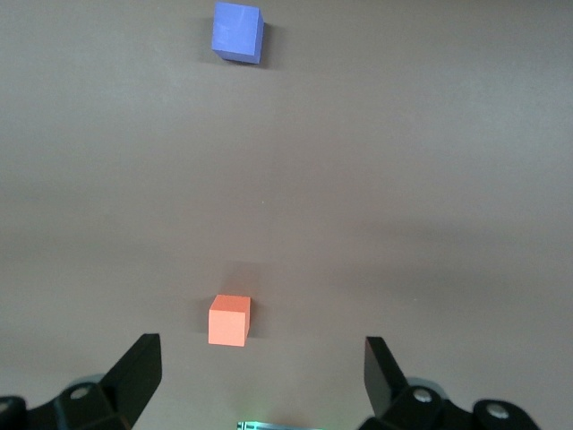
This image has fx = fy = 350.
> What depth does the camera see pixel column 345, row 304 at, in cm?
roughly 62.0 centimetres
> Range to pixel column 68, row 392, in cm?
roughly 10.5 centimetres
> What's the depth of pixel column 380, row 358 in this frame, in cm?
roughly 12.6 centimetres
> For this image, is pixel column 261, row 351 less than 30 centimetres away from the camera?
no
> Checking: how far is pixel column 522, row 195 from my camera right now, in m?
roughly 0.566 metres
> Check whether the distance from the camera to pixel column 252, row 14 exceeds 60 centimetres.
no
